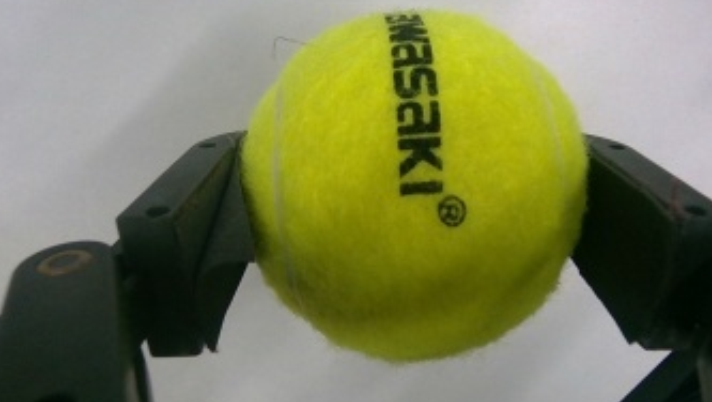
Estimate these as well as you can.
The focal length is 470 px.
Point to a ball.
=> (413, 182)
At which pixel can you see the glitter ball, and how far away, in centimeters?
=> No glitter ball in this image
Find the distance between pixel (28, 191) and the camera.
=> Approx. 15.2 cm
